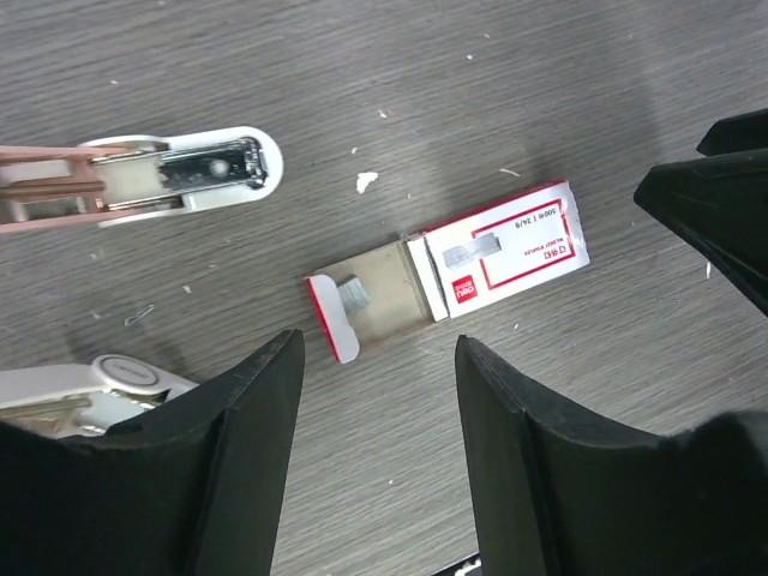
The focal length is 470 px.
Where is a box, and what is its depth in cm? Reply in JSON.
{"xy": [462, 264], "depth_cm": 19.6}
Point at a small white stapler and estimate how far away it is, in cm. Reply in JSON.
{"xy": [60, 401], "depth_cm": 15.2}
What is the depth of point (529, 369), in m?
0.225
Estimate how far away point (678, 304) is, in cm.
23.9
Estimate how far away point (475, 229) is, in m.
0.195
